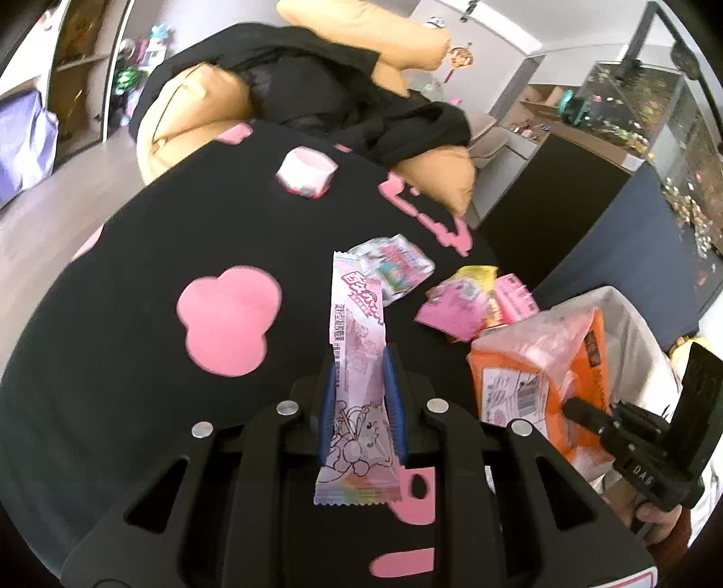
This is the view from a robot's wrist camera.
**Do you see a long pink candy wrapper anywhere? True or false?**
True

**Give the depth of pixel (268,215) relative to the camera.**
25.3 centimeters

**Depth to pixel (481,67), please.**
283.8 centimeters

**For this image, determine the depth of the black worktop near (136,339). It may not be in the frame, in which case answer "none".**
12.2 centimeters

